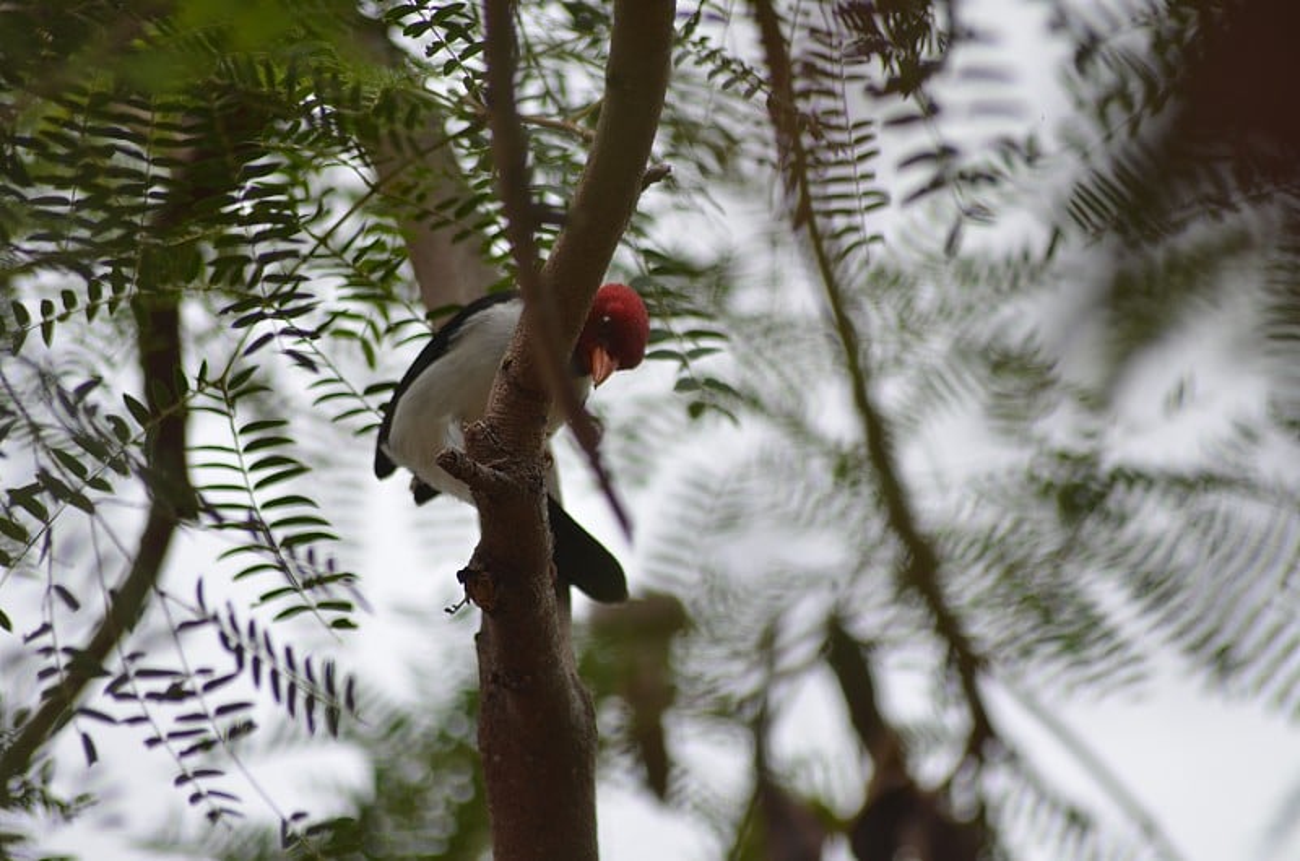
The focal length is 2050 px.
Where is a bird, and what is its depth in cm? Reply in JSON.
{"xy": [465, 402], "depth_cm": 68.3}
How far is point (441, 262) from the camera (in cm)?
67.9
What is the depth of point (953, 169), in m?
0.421
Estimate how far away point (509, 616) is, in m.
0.546
